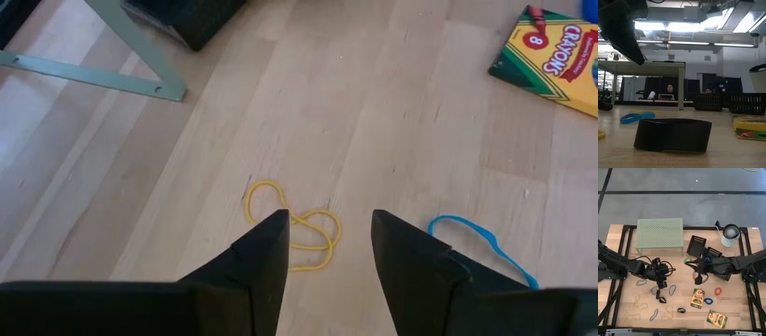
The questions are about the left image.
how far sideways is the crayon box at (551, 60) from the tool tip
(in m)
right: 0.181m
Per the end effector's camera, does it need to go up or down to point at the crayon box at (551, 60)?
up
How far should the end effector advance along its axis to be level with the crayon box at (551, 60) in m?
0.149m
